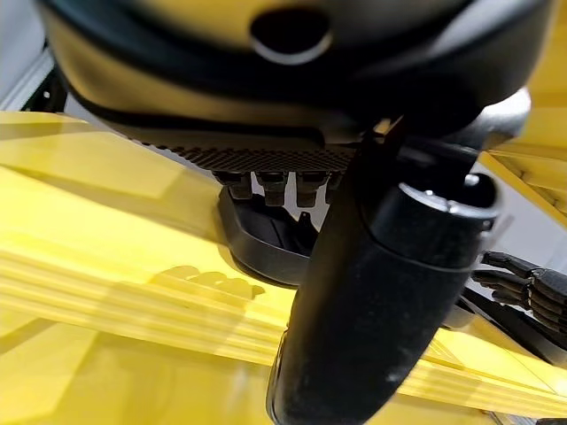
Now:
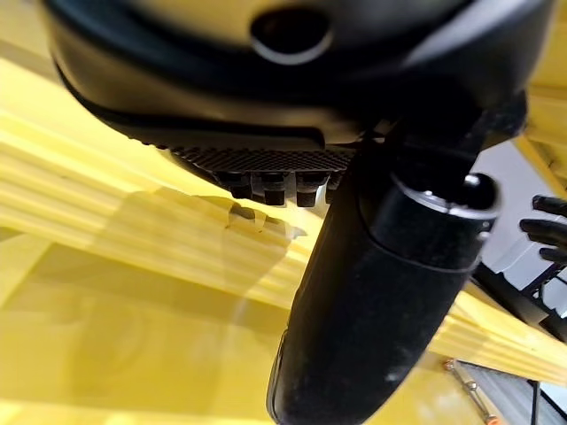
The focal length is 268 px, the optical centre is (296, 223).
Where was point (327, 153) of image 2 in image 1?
on the gripper
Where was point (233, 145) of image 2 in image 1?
on the gripper
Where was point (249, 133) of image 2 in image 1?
on the gripper
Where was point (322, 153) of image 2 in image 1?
on the gripper
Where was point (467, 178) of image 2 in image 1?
on the gripper
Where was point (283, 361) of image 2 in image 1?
on the gripper
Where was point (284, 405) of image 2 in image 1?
on the gripper
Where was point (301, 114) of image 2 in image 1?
on the gripper
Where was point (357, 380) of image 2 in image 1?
on the gripper
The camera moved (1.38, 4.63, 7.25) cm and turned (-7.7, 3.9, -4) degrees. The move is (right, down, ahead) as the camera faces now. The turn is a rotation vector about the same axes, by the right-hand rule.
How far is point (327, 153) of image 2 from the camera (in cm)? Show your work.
Match in image 1: it moves with the camera, so can't triangulate
Depth by eye ~ 7.4 cm
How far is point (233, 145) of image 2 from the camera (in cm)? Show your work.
Match in image 1: it moves with the camera, so can't triangulate
Depth by eye ~ 7.0 cm
